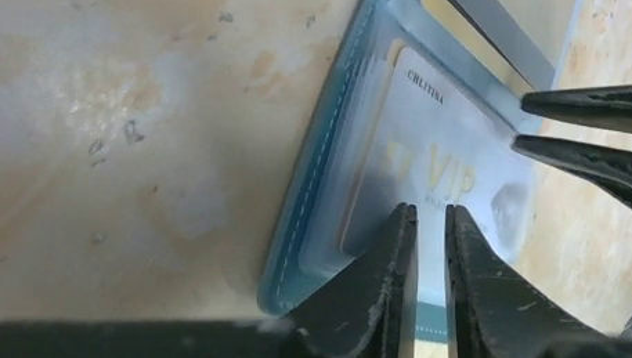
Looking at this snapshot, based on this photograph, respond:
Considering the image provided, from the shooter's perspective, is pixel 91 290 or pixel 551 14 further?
pixel 551 14

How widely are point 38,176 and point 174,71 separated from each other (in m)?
0.029

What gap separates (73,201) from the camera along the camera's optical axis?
11.0cm

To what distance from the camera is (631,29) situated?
278mm

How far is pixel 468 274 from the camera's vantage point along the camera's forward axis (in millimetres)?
97

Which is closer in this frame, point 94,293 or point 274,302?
point 94,293

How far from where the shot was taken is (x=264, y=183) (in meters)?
0.137

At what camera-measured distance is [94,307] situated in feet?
0.383

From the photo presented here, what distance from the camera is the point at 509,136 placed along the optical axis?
18.7 centimetres

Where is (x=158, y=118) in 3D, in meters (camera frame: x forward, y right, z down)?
(0.117, -0.028, -0.011)

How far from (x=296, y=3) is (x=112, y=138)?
0.048m

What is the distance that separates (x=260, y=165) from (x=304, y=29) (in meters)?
0.032

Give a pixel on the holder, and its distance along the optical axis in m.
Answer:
(346,170), 0.140 m

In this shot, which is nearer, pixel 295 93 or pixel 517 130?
pixel 295 93

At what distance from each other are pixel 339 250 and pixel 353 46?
0.160 feet

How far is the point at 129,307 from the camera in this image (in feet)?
0.398

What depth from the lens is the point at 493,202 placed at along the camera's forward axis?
0.187 m

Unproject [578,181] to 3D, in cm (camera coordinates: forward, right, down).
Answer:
(26.6, 12.4, 0.2)
